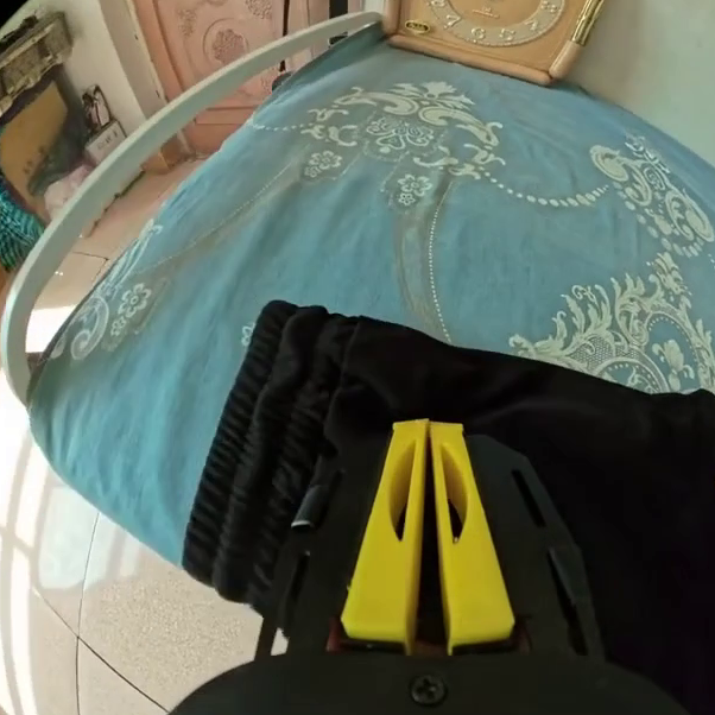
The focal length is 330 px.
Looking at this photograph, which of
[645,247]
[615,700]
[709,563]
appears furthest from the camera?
[645,247]

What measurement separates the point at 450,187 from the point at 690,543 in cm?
44.3

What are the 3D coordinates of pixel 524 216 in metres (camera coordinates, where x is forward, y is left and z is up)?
(0.335, -0.176, 0.168)

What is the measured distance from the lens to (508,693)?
1.21 inches

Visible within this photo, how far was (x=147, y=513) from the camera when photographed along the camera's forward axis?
24.0 centimetres

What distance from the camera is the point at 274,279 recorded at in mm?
314

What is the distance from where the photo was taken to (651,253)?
0.31 metres

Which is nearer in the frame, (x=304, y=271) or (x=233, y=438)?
(x=233, y=438)

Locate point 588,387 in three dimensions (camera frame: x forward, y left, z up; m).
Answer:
(0.225, -0.183, -0.016)

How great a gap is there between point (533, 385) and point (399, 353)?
4.21 inches

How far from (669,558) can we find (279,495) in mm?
313

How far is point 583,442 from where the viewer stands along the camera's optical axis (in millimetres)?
202

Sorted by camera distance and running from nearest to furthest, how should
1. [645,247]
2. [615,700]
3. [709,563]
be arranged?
1. [615,700]
2. [709,563]
3. [645,247]

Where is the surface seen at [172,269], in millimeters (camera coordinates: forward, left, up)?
(338, 198, 101)

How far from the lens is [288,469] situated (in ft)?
0.60

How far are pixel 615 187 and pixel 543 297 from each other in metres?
0.28

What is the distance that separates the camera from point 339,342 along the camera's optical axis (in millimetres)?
212

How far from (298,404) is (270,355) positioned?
3.9 cm

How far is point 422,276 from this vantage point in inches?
11.95

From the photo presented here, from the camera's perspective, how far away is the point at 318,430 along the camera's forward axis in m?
0.19

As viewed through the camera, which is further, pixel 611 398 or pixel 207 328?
pixel 207 328

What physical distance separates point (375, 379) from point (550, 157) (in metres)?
0.44

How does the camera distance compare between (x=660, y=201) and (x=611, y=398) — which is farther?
(x=660, y=201)
